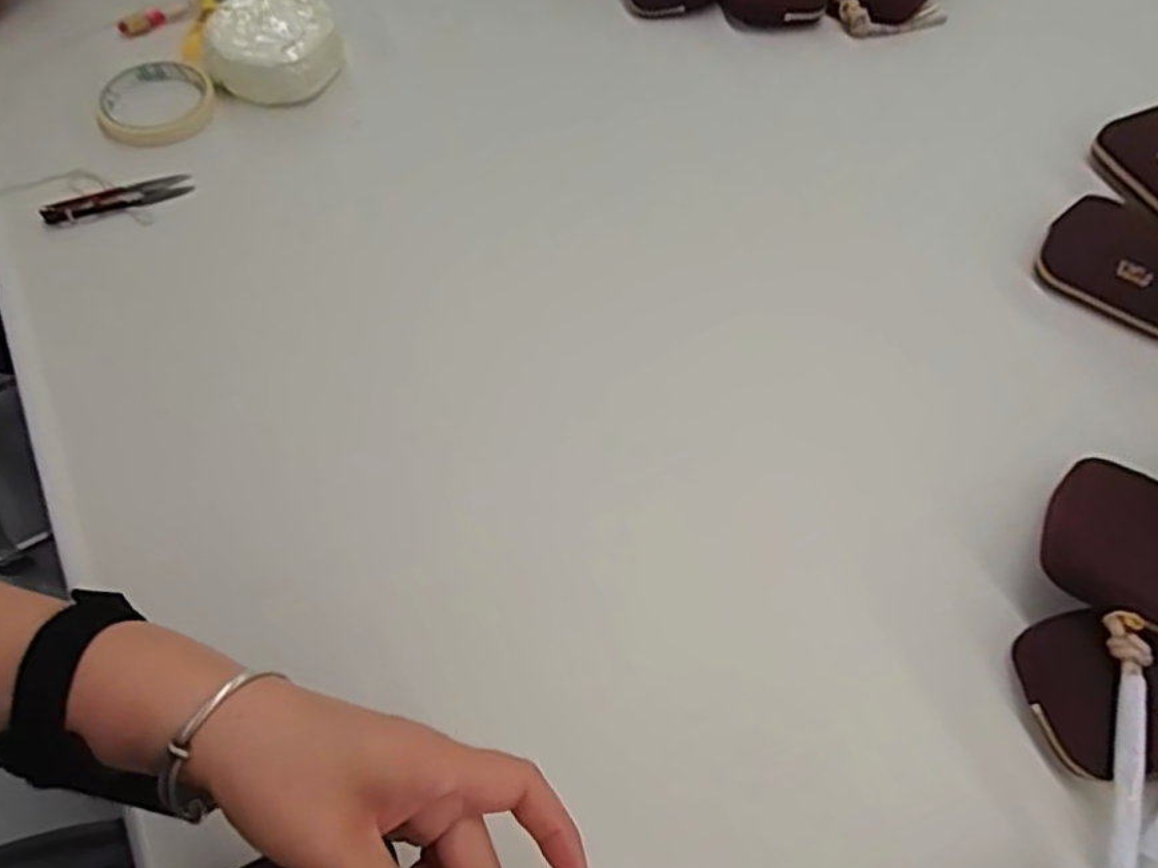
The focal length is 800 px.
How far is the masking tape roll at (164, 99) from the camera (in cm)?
63.4
